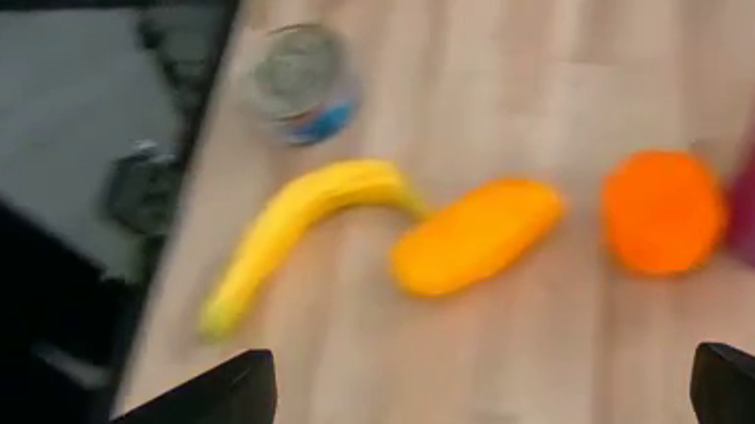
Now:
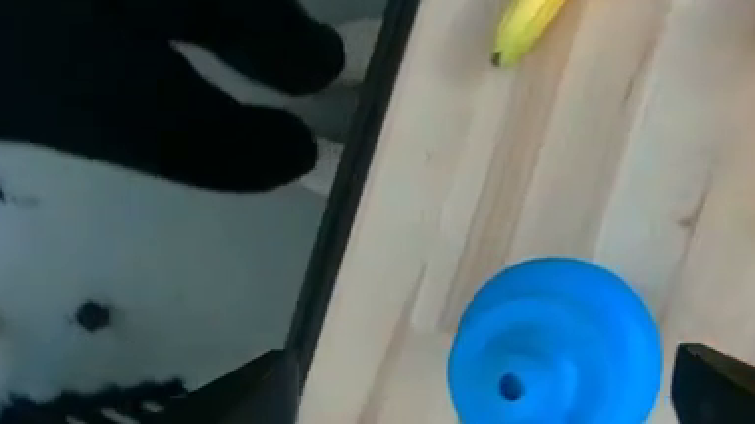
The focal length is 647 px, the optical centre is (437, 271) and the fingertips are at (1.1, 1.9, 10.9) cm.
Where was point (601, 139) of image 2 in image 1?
[295, 390]
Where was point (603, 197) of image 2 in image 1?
out of view
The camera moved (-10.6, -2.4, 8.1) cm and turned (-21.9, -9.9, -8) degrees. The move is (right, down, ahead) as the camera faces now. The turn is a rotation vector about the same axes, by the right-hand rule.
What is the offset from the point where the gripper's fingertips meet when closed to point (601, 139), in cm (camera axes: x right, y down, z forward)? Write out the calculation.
Same point in image 1: (295, 390)
Lens distortion: small
With the camera's turn undone = (295, 390) rotated by (21.9, 9.9, 8) degrees = (412, 127)
Shift in x = 412 - 601 = -189 px
Pixels from centre = 412 - 437 = -25 px
Depth = (focal length × move right - pixels from centre × move ahead) / shift = (647 × (-10.6) - (-25) × 8.1) / (-189) = (-6858.2 - (-202.5)) / (-189) = -6655.7 / (-189) = 35.2 cm
Right of the camera = (x - centre x) × depth / focal length = (601 - 437) × 35.2 / 647 = 8.9 cm
Down from the camera = (y - centre y) × depth / focal length = (139 - 271) × 35.2 / 647 = -7.2 cm
Offset = (right, down, depth) - fingertips = (8.9, -7.2, 35.2) - (1.1, 1.9, 10.9) = (7.8, -9.1, 24.3) cm
Is that point where the fingertips would close? no
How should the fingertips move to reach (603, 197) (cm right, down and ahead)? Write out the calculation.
Same point in image 1: out of view, so can't triangulate
Estimated depth ≈ 34.6 cm
Right of the camera = (x - centre x) × depth / focal length = (603 - 437) × 34.6 / 647 = 8.9 cm
Down from the camera = (y - centre y) × depth / focal length = (197 - 271) × 34.6 / 647 = -4.0 cm
Offset = (right, down, depth) - fingertips = (8.9, -4.0, 34.6) - (1.1, 1.9, 10.9) = (7.8, -5.9, 23.7) cm
Is that point where the fingertips would close? no
